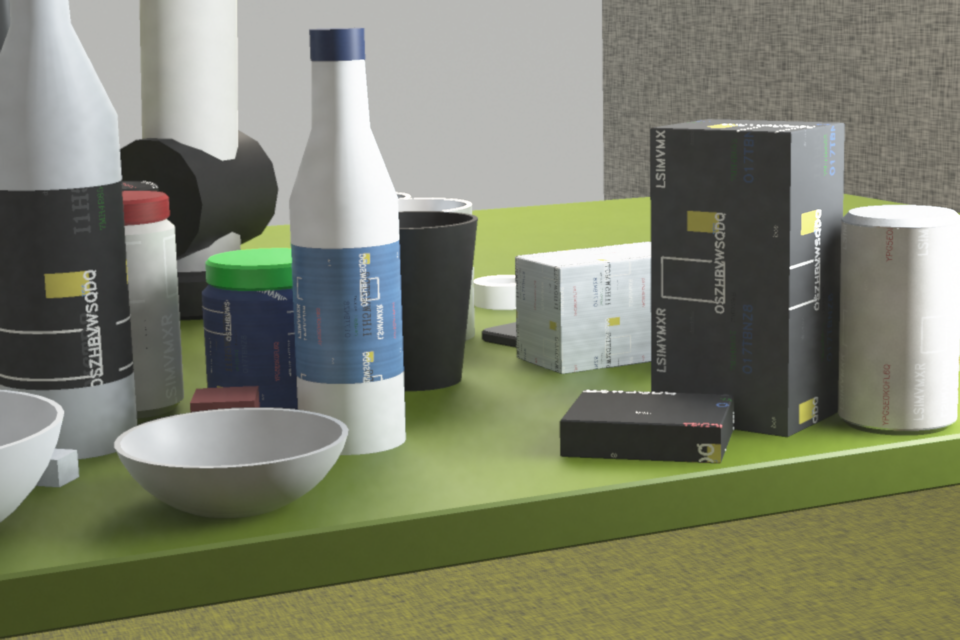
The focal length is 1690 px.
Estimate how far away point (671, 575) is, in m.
2.782
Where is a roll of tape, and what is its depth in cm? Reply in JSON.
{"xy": [495, 292], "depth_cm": 134.9}
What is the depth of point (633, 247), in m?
1.181
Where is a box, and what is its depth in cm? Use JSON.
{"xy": [648, 426], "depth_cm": 90.3}
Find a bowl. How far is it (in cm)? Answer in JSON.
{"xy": [232, 447], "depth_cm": 89.1}
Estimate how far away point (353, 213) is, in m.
0.909
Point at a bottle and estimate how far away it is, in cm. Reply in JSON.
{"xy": [346, 257], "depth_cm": 91.3}
